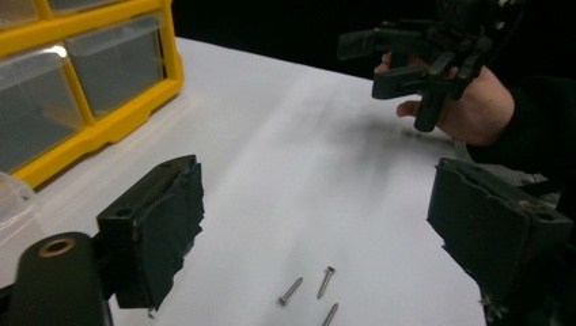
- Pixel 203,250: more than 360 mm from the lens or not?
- no
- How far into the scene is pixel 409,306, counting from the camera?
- Somewhere near 211 mm.
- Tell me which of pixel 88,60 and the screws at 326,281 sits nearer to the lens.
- The screws at 326,281 is closest.
